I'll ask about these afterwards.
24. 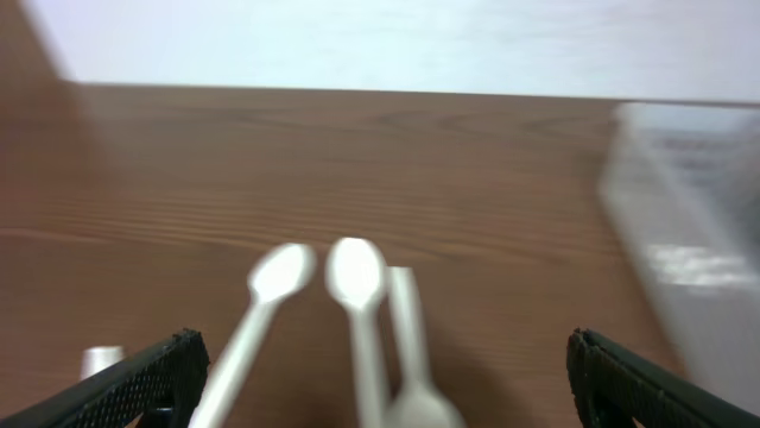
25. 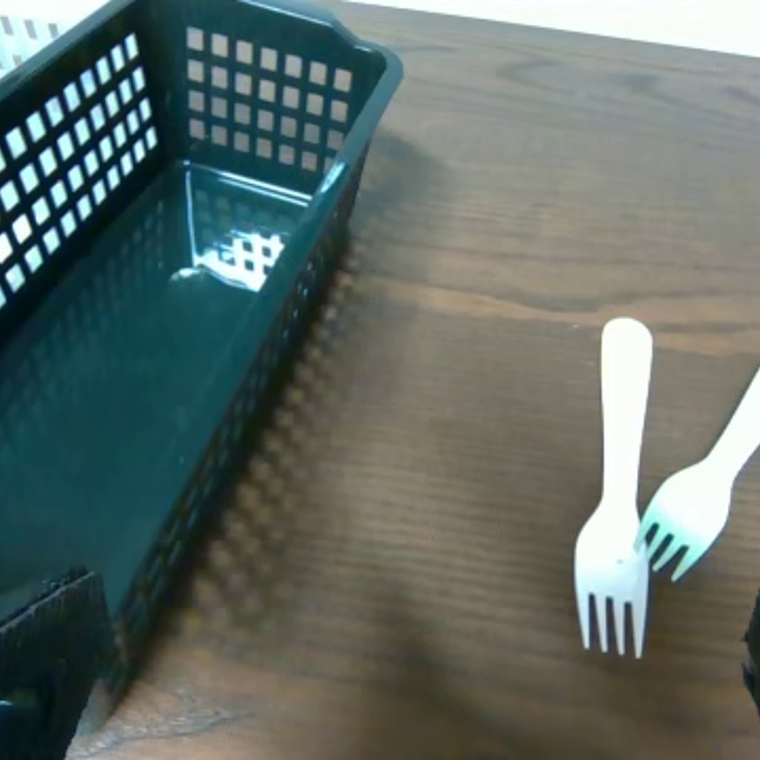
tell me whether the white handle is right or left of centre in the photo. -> right
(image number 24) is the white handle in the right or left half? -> left
